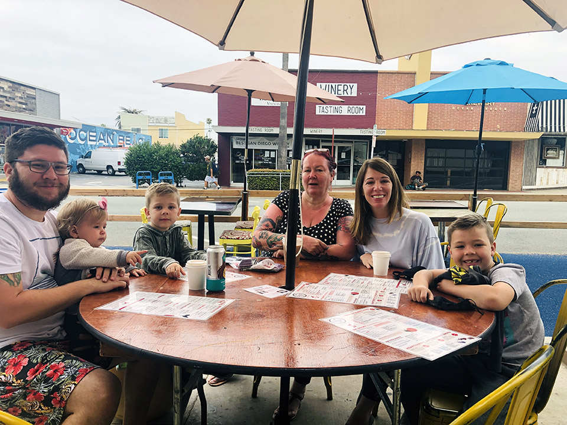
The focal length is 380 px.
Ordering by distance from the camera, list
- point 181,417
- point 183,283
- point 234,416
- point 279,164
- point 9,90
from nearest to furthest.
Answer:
point 181,417 < point 183,283 < point 234,416 < point 279,164 < point 9,90

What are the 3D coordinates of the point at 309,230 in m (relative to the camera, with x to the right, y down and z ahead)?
(0.19, 0.13, 2.81)

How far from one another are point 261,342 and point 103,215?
1.22m

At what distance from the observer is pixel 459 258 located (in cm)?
200

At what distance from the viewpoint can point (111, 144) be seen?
3875 centimetres

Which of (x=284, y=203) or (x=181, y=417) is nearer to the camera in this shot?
(x=181, y=417)

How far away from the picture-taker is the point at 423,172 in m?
22.4

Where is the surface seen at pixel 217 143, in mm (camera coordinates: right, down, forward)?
(-3833, -4005, 22281)

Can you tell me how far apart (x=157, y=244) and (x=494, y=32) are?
2.53 meters

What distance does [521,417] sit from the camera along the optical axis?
101cm

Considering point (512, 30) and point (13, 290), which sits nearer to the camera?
point (13, 290)

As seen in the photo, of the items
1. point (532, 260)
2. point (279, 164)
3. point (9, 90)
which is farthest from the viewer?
point (9, 90)

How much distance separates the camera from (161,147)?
903 inches

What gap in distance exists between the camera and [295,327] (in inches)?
55.7

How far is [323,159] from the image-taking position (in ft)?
9.34

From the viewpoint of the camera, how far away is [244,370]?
1096mm

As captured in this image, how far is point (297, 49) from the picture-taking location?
2947 millimetres

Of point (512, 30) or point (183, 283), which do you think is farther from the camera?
point (512, 30)

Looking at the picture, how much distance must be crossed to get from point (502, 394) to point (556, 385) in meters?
2.34

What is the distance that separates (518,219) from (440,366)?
1109 cm

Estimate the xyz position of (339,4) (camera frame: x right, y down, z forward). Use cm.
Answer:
(37, -137, 252)

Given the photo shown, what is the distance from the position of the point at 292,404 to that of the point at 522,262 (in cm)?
542

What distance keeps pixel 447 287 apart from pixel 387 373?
58cm
